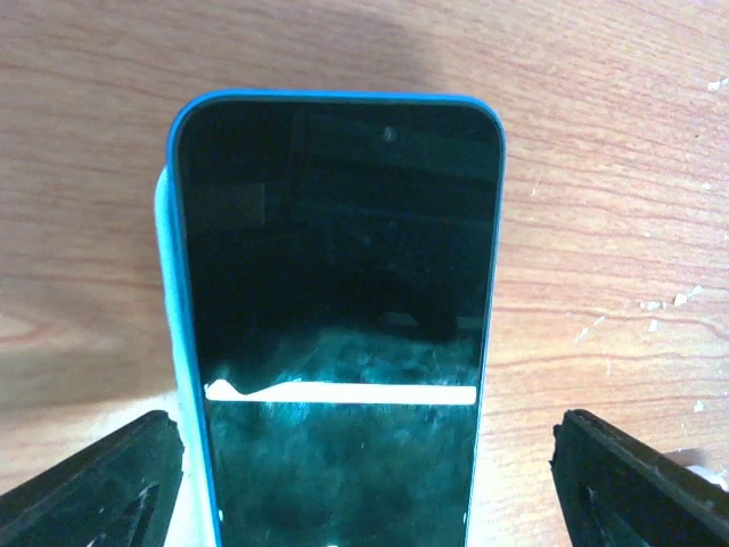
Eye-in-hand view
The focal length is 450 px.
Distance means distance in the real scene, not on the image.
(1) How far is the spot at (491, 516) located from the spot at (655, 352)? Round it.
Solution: 4 inches
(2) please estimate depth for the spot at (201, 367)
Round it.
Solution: 4 inches
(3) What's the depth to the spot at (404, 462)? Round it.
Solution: 4 inches
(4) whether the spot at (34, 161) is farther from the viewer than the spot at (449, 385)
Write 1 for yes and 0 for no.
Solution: 0
